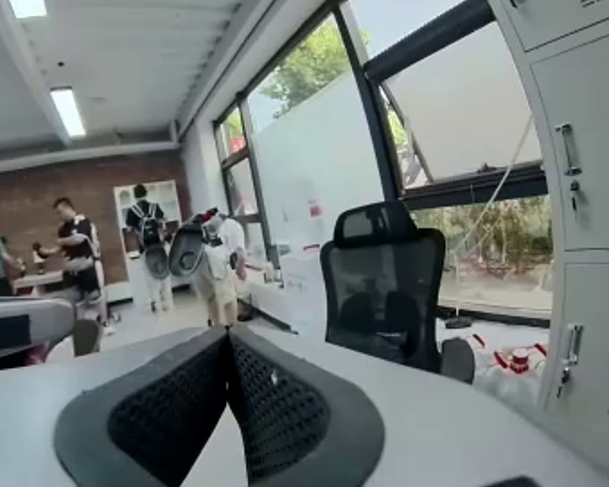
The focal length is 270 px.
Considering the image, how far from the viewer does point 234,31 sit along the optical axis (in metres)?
1.84

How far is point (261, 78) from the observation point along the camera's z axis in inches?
95.57

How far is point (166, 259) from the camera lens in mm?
3285

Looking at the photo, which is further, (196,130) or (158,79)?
(196,130)

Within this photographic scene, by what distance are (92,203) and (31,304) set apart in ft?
14.45

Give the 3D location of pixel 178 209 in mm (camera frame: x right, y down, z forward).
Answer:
(-1969, -509, 3946)

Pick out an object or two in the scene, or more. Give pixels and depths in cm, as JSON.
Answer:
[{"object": "chair", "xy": [385, 288], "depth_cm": 111.1}]

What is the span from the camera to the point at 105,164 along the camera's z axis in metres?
3.32

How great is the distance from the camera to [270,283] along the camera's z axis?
2.78 meters

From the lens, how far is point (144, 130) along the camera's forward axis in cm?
362.0

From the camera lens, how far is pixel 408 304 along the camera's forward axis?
104.8cm

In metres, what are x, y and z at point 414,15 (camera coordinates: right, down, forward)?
(0.702, -1.215, 1.222)

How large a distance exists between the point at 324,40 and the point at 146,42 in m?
1.58

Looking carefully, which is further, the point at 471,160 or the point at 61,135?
the point at 61,135

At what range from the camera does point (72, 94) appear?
158.7cm

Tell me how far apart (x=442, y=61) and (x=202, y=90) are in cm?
252.6

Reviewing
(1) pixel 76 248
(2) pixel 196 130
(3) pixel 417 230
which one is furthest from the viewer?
(2) pixel 196 130

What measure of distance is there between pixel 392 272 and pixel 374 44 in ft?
4.56
